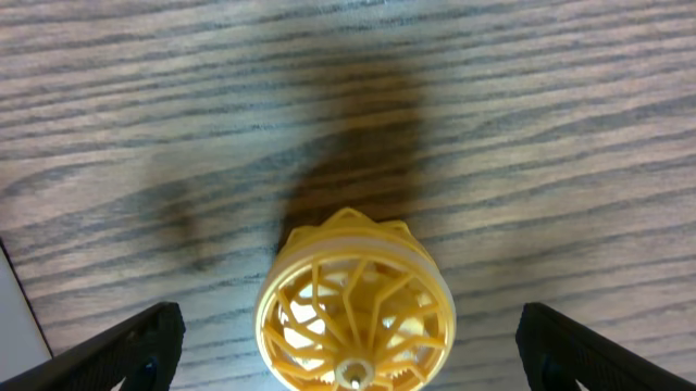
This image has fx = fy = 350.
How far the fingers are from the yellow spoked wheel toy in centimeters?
1.5cm
